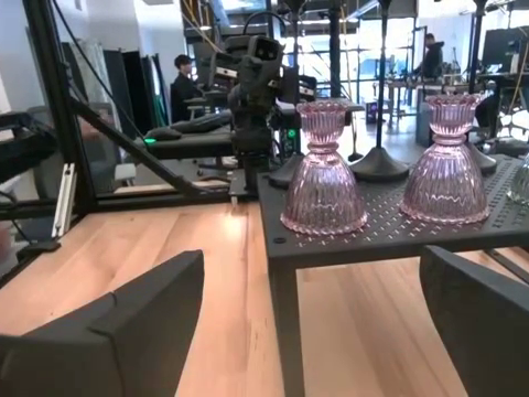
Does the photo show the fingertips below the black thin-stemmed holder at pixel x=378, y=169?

Yep.

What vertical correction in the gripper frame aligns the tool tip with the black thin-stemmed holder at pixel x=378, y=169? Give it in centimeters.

Move 4.6cm down.

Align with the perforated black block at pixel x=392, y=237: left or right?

Should be right.

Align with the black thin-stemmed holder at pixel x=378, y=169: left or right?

Should be right.

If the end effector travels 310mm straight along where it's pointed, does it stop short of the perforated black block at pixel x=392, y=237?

Nope.

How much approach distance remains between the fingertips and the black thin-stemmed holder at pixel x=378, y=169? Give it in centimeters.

Around 26.9cm forward.

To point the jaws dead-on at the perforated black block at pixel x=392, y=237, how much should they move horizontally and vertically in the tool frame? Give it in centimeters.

The gripper should go 6.6cm right and 5.5cm down.

